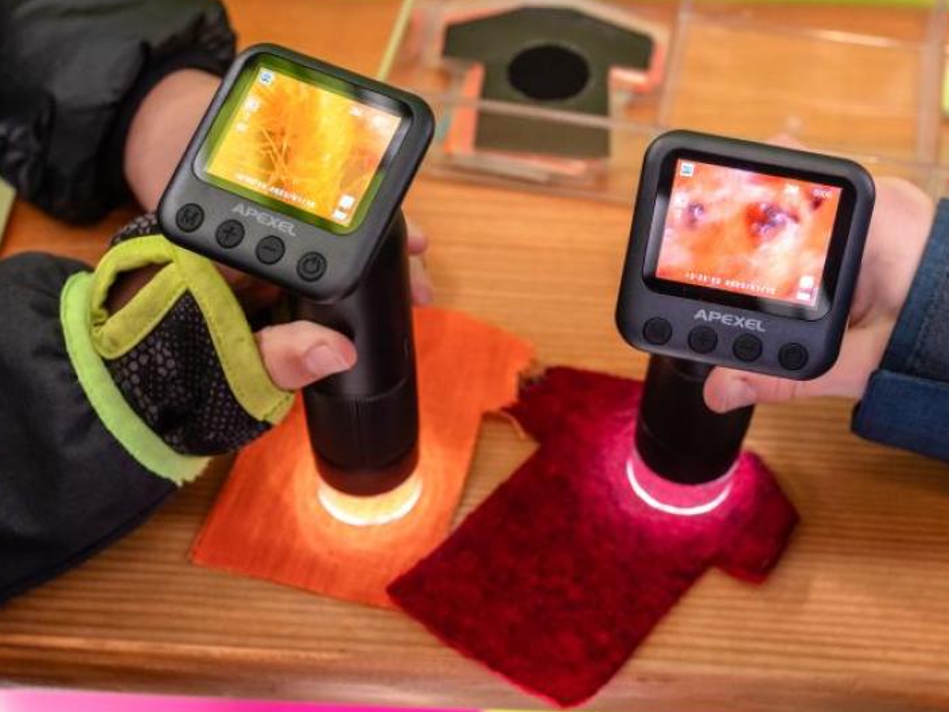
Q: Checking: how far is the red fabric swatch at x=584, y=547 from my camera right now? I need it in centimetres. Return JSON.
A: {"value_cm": 56.2}
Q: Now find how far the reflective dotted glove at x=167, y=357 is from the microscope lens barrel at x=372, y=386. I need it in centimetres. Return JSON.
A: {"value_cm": 6.0}
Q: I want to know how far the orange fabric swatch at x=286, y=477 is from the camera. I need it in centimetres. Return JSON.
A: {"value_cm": 57.7}
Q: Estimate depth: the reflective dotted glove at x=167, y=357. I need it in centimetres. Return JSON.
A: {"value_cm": 51.1}
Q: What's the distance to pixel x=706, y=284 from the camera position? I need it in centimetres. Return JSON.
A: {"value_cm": 47.9}
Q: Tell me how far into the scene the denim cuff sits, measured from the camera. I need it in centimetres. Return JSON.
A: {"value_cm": 52.3}
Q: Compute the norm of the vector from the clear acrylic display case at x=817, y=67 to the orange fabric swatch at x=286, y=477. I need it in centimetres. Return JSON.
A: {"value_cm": 29.5}
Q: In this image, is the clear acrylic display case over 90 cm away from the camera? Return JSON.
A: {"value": false}
